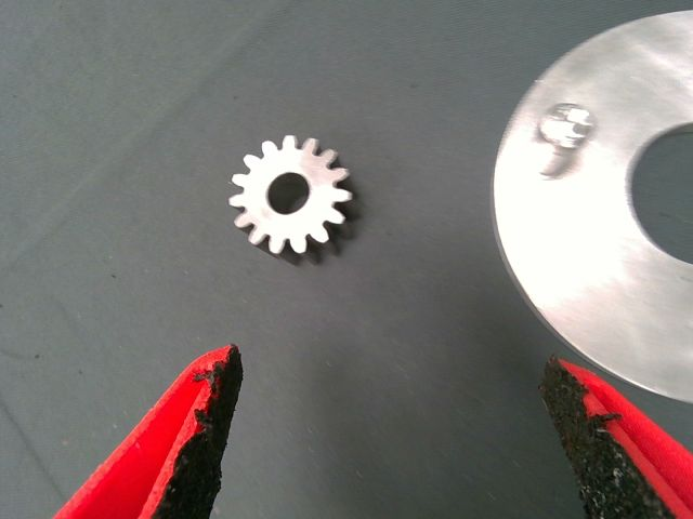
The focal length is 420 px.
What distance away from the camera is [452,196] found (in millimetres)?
154

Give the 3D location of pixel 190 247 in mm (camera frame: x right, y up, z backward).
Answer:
(-65, 7, -167)

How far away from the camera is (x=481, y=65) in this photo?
0.528ft

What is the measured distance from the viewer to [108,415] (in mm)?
159

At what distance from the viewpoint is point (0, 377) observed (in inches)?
6.69

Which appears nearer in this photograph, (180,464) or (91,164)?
(180,464)

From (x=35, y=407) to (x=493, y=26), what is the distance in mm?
235

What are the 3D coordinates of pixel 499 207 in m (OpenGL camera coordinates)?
(0.050, 0.020, -0.144)

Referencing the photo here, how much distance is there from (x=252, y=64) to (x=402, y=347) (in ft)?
0.431

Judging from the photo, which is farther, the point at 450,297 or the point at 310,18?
the point at 310,18

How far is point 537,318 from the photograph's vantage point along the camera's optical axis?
143mm

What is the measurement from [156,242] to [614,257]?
0.553 feet

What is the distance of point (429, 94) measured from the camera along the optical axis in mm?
162

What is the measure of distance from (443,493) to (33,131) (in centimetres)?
22.8

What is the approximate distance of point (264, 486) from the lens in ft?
0.483

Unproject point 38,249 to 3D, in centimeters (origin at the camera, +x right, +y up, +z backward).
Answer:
(-13.4, 0.6, -17.7)

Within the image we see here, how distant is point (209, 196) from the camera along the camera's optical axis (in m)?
0.169

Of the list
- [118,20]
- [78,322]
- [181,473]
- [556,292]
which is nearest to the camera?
[181,473]

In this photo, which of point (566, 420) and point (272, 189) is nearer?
point (566, 420)

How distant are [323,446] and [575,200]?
121mm

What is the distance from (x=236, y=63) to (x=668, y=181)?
172 mm

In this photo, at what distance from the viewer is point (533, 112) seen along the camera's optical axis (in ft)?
0.482

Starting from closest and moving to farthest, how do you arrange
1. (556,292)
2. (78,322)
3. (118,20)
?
1. (556,292)
2. (78,322)
3. (118,20)
